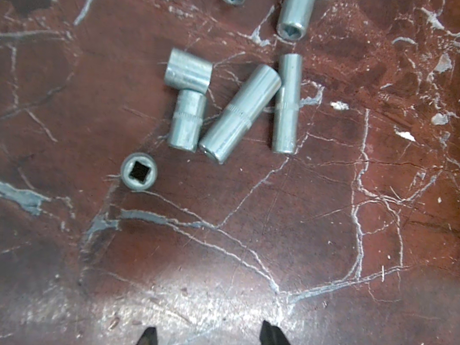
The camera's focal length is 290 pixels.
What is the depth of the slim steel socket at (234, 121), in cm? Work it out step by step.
True size ≈ 4.9 cm
Edges: (209, 156), (273, 69)
Size in pixels = √((273 − 209)² + (156 − 69)²) = 108 px
Distance = focal length × true size / size in pixels = 290 × 4.9 / 108 = 13.2 cm
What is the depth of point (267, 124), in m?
0.152
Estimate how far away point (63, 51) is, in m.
0.126
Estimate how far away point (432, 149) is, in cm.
18.0
